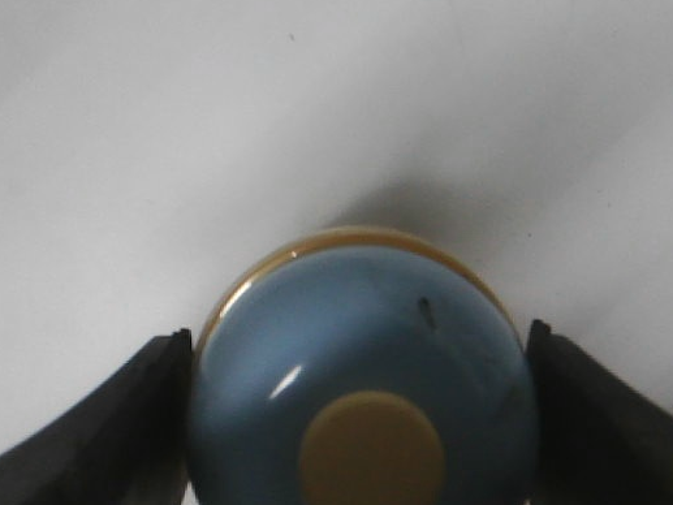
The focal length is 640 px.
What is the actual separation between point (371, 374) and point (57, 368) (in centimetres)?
11.3

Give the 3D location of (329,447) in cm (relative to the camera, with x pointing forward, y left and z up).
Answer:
(8.4, 0.1, -2.5)

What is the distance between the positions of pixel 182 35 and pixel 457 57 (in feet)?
0.242

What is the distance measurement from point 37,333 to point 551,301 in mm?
133

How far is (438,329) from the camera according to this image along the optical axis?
0.289ft

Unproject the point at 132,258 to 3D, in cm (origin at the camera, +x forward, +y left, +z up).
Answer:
(16.9, 5.3, -0.1)

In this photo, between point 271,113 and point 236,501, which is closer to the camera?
point 236,501

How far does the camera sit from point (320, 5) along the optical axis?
0.171m

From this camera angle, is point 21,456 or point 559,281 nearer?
point 21,456

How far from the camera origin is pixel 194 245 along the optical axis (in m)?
0.168

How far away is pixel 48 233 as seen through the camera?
0.170 m

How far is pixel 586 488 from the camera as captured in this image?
0.091 meters

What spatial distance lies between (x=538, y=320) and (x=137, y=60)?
125mm

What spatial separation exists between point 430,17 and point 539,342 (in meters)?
0.100

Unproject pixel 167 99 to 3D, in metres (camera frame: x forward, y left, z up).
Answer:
(0.171, 0.045, 0.041)

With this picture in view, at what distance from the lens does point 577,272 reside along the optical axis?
164 millimetres

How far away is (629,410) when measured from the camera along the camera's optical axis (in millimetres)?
86

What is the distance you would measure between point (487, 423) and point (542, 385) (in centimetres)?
2.1

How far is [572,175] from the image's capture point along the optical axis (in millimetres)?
166

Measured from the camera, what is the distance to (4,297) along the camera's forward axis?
17.0 cm

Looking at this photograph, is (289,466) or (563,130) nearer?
(289,466)
